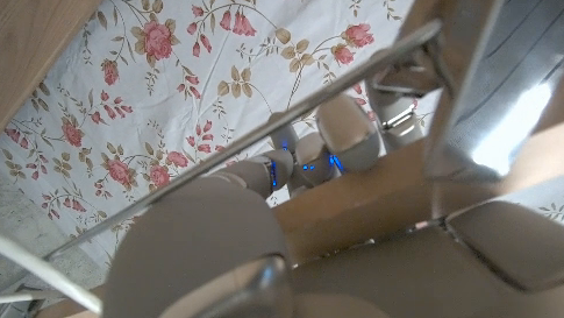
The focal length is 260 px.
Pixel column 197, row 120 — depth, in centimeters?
49.9 cm

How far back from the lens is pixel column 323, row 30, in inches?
15.3 in

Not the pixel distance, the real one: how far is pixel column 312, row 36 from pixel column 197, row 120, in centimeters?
24.8 cm

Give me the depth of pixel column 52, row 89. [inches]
22.6 in

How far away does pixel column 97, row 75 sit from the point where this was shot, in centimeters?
53.3 cm

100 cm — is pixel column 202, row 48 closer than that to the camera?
yes

